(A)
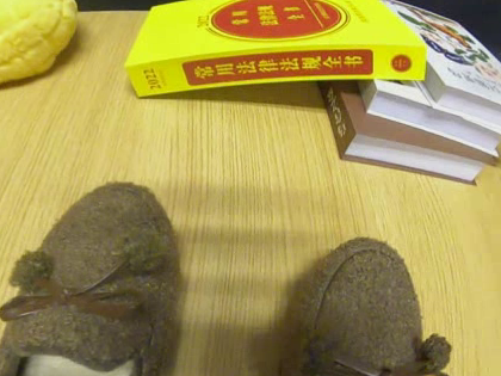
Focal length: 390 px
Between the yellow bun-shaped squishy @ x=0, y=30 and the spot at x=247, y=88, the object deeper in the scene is the spot at x=247, y=88.
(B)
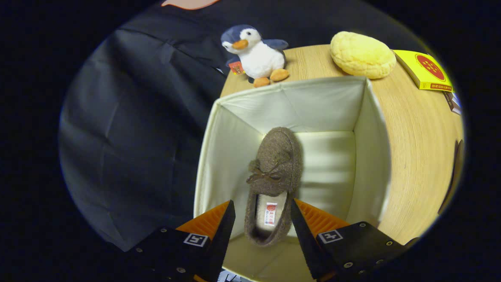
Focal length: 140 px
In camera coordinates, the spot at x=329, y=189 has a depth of 21.0cm.
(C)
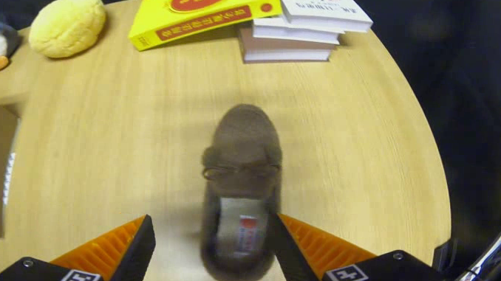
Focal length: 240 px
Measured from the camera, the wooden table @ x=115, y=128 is 32.4cm away.
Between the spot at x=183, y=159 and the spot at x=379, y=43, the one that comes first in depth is the spot at x=183, y=159.
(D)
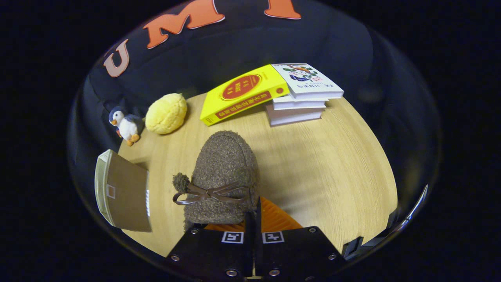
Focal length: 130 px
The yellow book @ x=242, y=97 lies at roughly 31.7cm from the camera.
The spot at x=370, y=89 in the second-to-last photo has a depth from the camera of 37.1cm.
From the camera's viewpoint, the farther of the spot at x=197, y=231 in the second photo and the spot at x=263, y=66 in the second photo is the spot at x=263, y=66 in the second photo.
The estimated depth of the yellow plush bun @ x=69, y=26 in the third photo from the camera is 30.3cm.
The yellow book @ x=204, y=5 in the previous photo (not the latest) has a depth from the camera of 34.0cm.
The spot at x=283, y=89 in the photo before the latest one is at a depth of 36.5cm.
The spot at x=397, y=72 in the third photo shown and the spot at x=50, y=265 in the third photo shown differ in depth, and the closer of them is the spot at x=50, y=265 in the third photo shown.
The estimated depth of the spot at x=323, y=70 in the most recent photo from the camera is 43.8cm.
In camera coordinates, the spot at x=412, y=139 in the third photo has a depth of 32.8cm.
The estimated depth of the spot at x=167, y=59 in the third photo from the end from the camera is 55.4cm.
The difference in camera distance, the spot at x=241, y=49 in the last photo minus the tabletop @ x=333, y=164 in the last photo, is 12.6cm.
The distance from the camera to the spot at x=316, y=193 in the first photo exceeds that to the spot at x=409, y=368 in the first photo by 15.0cm.
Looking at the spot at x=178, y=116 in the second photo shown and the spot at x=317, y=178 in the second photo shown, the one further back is the spot at x=178, y=116 in the second photo shown.
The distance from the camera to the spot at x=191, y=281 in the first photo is 24.8cm.
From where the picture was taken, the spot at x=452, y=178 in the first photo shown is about 35.0cm away.
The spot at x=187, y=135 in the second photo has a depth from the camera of 73.0cm.
